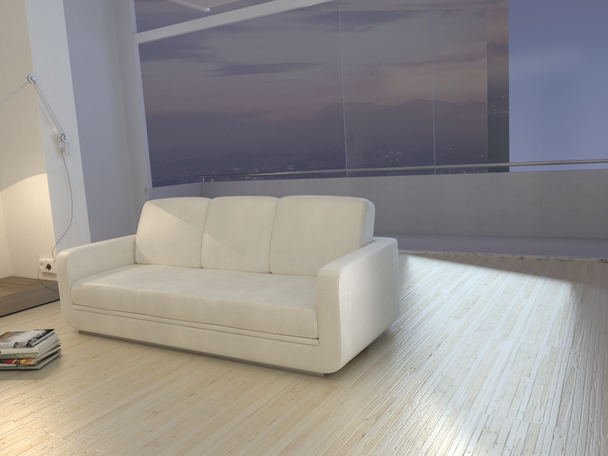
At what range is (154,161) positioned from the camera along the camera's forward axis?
1065 cm

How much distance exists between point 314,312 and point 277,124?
8779 millimetres

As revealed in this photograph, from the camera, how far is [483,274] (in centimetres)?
455

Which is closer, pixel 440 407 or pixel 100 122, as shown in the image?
pixel 440 407

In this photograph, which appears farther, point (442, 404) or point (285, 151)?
point (285, 151)

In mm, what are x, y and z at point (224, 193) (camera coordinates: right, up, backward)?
(-1243, 541, -8194)

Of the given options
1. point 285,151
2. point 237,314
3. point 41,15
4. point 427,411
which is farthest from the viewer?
point 285,151

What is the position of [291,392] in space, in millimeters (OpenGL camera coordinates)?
(-58, -782, -2509)

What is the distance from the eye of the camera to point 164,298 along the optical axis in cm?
309

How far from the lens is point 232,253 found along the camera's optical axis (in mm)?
3495

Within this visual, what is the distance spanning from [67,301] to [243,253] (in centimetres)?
126

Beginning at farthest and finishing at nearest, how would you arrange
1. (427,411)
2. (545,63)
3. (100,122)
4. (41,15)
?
(100,122), (545,63), (41,15), (427,411)

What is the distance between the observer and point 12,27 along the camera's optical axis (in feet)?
14.2

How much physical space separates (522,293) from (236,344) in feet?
7.43

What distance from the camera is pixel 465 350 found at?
290cm

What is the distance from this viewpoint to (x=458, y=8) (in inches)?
198

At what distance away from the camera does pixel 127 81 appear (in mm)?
7313

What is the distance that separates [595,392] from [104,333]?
9.25 feet

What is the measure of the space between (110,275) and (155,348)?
0.68m

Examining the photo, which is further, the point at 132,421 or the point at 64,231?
the point at 64,231

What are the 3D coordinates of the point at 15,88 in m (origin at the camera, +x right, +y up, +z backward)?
(-2.44, 1.18, -4.44)

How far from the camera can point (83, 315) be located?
3.51 m

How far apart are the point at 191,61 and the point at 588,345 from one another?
943 cm
